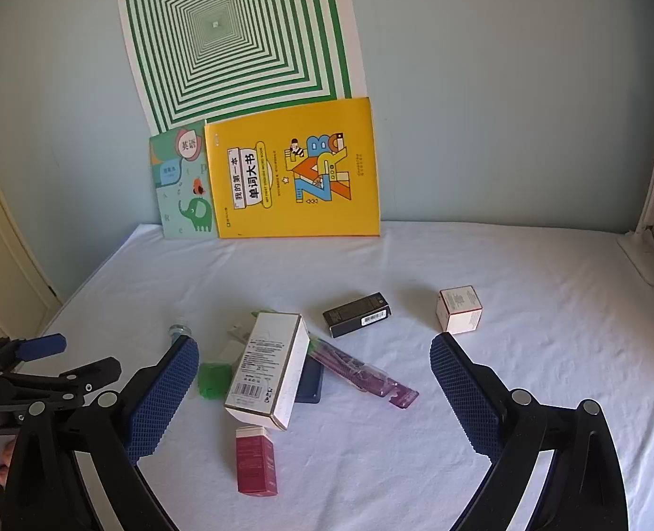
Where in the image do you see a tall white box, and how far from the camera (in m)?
(270, 368), 0.242 m

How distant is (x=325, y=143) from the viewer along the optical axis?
1.420ft

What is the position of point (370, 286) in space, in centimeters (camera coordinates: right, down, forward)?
(5.8, 2.8, 38.6)

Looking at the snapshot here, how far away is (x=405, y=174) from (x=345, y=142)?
11.3cm

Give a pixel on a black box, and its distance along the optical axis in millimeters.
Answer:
[358,315], 321 millimeters

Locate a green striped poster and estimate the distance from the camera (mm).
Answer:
(235, 35), 357 mm

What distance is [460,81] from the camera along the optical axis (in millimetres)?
337

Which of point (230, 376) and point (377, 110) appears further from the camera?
point (377, 110)

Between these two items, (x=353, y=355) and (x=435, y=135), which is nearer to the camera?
(x=353, y=355)

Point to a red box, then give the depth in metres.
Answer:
[256, 461], 0.198 metres

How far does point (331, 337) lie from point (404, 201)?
27.8 cm

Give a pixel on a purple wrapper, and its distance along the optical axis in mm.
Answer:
[365,373], 277 mm

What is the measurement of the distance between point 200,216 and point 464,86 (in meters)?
0.538

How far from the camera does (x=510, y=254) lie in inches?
15.21

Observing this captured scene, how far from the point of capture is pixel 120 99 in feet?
1.512

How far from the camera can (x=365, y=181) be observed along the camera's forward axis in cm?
44.0

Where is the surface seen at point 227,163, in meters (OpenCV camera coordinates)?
(-0.183, -0.189, 0.490)

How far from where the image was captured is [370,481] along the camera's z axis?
19.4 cm

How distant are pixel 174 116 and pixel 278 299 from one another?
0.432 metres

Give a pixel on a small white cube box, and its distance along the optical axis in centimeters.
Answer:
(460,309), 28.2 centimeters

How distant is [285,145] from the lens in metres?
0.452

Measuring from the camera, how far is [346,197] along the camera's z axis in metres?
0.461

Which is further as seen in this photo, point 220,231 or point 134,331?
point 220,231
